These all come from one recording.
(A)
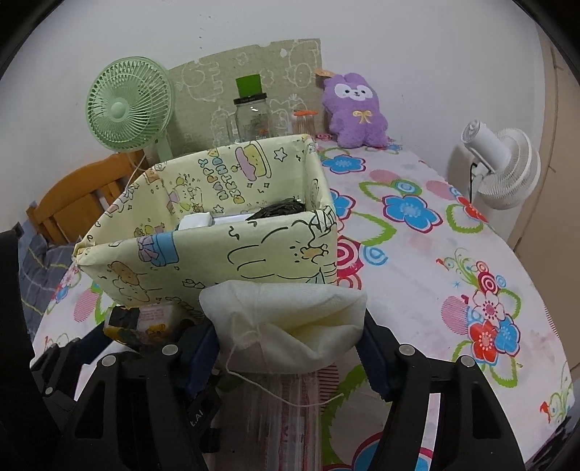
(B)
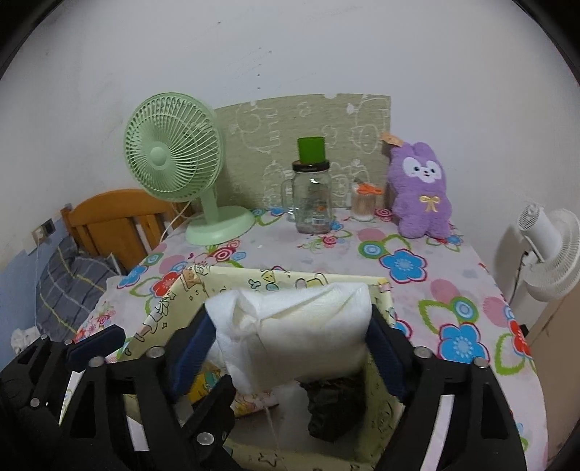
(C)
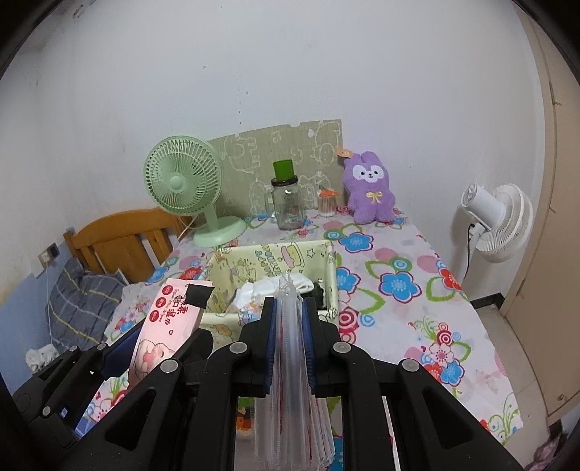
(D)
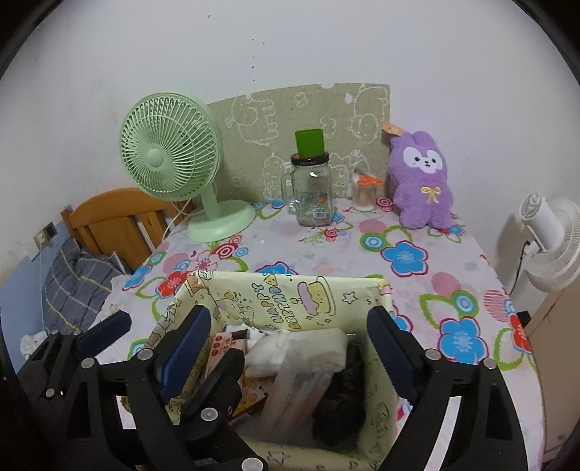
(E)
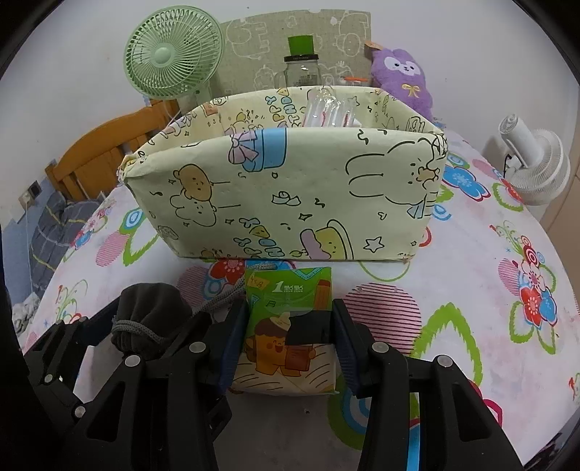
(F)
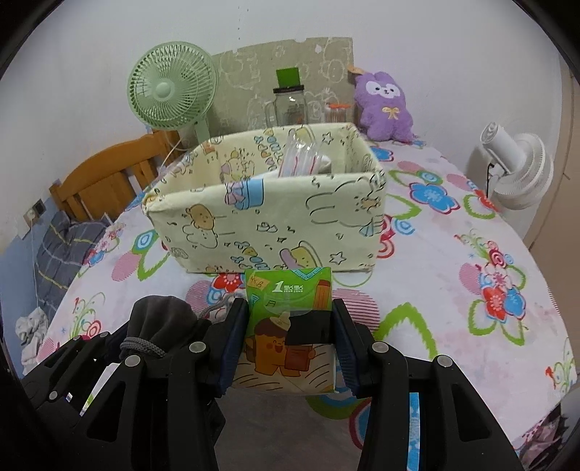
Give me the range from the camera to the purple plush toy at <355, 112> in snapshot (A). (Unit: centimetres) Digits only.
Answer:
40.4
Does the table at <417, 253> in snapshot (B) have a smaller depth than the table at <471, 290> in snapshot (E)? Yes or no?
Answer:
no
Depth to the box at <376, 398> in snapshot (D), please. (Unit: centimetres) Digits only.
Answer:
12.3
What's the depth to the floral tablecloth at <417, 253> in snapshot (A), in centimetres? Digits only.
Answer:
20.0
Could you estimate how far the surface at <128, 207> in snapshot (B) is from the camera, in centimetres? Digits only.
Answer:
63.5
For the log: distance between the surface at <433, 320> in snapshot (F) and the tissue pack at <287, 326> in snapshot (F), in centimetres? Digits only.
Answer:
13.0
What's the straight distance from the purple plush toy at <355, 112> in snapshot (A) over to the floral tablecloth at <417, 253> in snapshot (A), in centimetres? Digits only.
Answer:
36.3
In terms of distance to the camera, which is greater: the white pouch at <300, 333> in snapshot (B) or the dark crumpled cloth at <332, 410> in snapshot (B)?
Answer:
dark crumpled cloth
